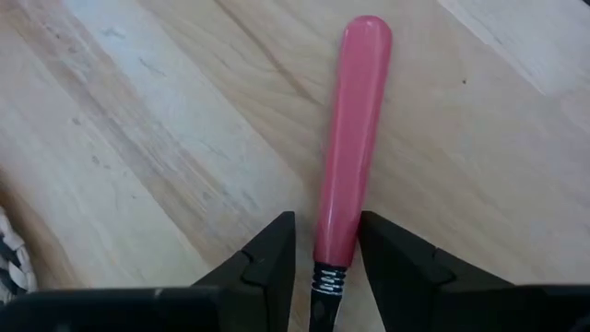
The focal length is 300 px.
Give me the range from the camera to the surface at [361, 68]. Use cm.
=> 9.6 cm
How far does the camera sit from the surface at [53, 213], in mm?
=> 105 mm
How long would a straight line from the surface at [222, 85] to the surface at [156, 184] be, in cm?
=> 4.4 cm
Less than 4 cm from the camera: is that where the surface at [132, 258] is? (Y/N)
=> N
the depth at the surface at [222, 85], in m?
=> 0.112 m
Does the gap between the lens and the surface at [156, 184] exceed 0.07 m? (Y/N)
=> Y
